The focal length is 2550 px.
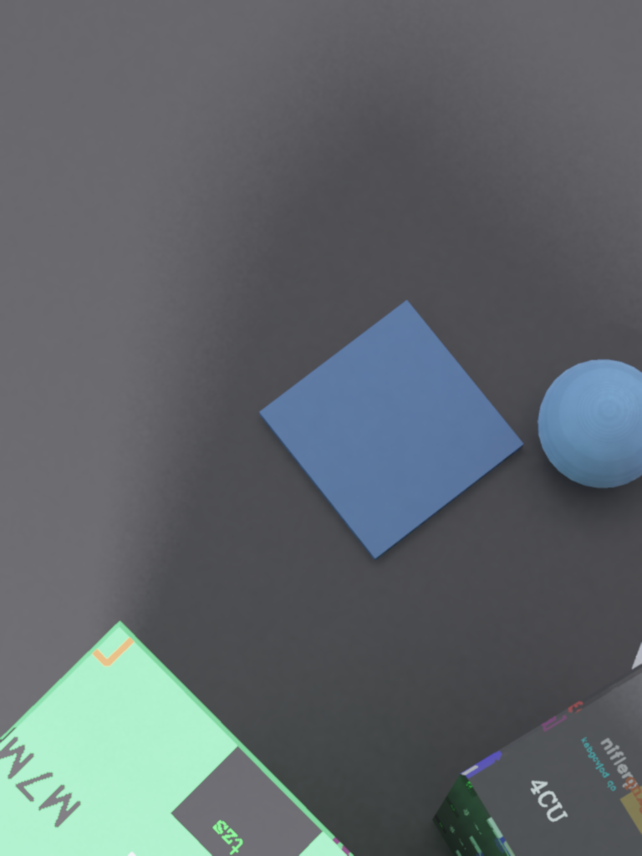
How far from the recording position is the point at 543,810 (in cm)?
53.8

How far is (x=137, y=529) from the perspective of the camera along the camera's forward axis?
2.393ft

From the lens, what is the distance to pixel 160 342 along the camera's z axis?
741 millimetres

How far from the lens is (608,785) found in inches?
21.21

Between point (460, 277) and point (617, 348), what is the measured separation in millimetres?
50

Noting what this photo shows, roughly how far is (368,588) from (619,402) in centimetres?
9.0

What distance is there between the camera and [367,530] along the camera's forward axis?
2.376ft

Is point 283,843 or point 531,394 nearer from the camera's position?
point 283,843

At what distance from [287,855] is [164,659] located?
0.293 m

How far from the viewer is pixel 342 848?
1.415ft

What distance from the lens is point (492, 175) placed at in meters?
0.750

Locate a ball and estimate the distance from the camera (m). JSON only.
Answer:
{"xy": [594, 423], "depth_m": 0.698}

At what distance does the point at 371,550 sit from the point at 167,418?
0.071 m

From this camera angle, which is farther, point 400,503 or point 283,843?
point 400,503

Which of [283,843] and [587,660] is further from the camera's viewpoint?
[587,660]

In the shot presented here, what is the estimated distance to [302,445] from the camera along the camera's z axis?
72.9 cm

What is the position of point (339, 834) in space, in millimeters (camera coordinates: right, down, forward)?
(5, 113, 711)

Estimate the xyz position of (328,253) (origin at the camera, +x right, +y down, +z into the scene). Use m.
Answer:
(0.002, -0.051, 0.746)
